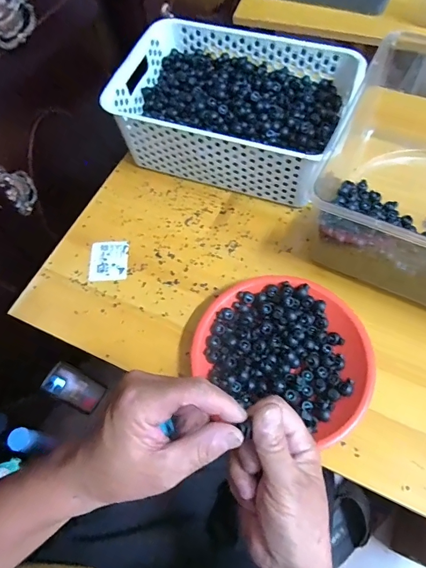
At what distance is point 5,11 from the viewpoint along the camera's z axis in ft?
1.337

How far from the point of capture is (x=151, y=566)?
39.7 cm

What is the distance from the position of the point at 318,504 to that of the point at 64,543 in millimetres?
268

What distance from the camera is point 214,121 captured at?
0.508 m

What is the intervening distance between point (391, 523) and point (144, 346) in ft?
2.152

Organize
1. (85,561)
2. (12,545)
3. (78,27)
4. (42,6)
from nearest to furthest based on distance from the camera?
(12,545) → (85,561) → (42,6) → (78,27)

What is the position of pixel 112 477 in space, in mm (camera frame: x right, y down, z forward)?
(-68, 131, 261)

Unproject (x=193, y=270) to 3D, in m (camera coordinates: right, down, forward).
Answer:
(-0.025, -0.018, 0.506)

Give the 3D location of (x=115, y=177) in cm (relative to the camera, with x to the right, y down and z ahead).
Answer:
(-14.9, -16.2, 58.4)

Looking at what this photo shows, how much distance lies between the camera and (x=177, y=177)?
0.572 m

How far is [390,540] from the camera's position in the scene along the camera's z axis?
0.743m

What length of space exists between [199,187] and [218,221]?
66 millimetres

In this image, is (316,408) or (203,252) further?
(203,252)

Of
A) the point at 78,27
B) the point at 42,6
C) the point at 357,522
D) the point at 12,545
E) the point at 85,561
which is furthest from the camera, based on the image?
the point at 357,522

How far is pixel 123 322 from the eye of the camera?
0.476m

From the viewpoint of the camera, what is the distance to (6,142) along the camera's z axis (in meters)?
0.489

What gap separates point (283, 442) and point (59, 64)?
52.4 centimetres

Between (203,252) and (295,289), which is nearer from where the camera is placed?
(295,289)

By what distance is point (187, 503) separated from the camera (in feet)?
1.398

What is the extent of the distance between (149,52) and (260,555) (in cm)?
62.0

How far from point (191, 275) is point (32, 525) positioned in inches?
12.21

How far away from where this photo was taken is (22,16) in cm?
42.4

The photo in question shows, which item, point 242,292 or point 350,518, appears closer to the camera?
point 242,292
